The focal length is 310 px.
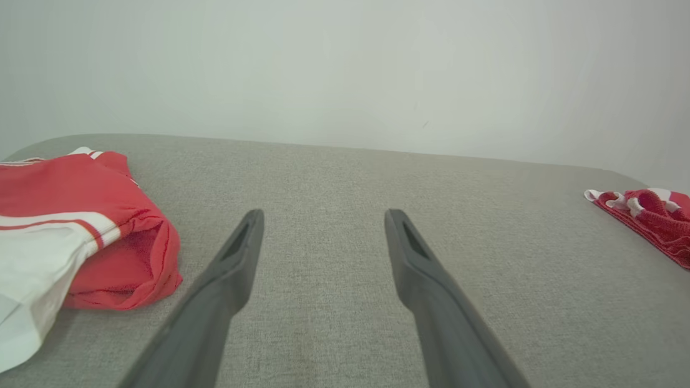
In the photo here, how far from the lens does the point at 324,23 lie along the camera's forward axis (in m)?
0.498

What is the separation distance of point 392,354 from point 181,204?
0.210 meters

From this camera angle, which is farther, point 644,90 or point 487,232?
point 644,90

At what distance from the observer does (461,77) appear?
59.7cm

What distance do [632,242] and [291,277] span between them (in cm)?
38.4

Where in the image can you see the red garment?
[679, 233]

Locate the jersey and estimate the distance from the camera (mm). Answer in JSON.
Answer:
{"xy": [48, 196], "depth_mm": 198}

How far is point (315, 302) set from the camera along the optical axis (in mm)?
206

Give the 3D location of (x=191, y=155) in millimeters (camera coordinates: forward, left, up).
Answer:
(347, 183, 46)

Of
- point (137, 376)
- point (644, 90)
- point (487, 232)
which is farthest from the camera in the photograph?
point (644, 90)

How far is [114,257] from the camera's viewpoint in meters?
0.175

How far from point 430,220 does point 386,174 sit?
94 millimetres

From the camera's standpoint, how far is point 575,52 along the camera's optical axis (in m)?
0.614

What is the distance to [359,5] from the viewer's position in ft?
1.620

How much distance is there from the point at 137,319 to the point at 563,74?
2.636 ft

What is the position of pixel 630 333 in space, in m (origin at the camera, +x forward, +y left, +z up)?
(0.243, -0.221, -0.108)

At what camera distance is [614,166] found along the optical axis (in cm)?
80.3

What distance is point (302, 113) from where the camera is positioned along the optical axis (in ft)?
1.881

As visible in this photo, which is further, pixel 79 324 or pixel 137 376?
pixel 79 324
